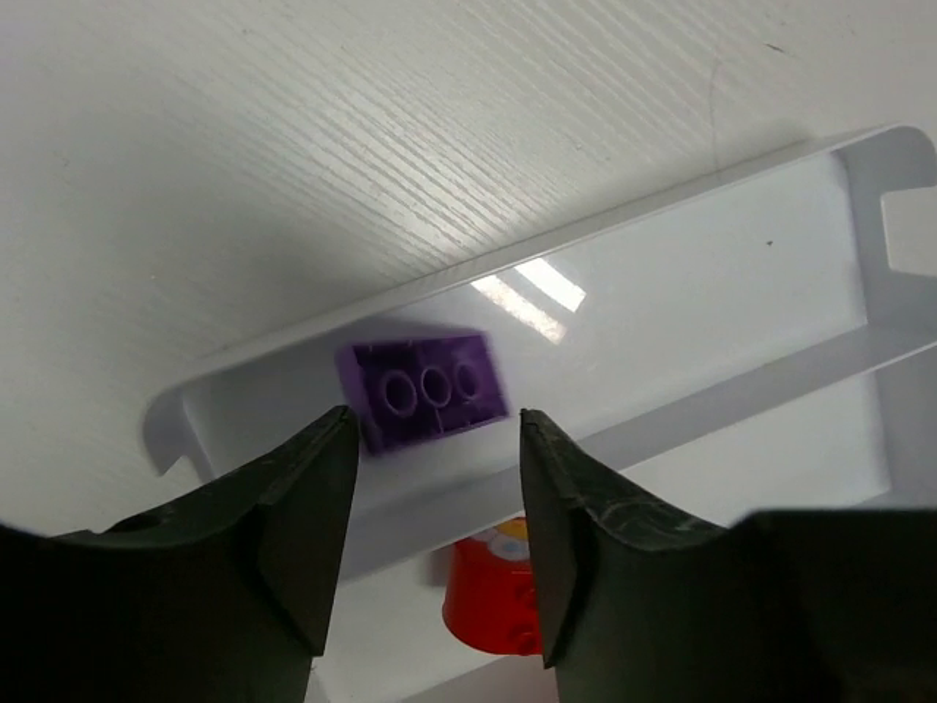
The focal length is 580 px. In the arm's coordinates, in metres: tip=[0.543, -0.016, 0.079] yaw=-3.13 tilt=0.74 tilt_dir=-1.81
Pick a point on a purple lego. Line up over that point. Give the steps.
Purple lego: at (415, 391)
Where the gripper would land: (419, 393)
Error right in the image ~ -0.002 m
Error up in the image ~ 0.001 m
Image right, in the arm's axes = (cos(yaw), sin(yaw)) = (cos(-3.13), sin(-3.13)) = (-1.000, -0.012)
Image up, in the arm's axes = (-sin(yaw), cos(yaw)) = (0.012, -1.000)
Move = error right * image right + error up * image up = -0.002 * (-1.000, -0.012) + 0.001 * (0.012, -1.000) = (0.002, -0.001) m
New position = tip + move = (0.543, -0.016) + (0.002, -0.001) = (0.545, -0.017) m
Distance to move = sqrt(0.002**2 + (-0.001)**2) = 0.002 m
Lined up before moving (within 0.02 m)? 0.002 < 0.02, so yes
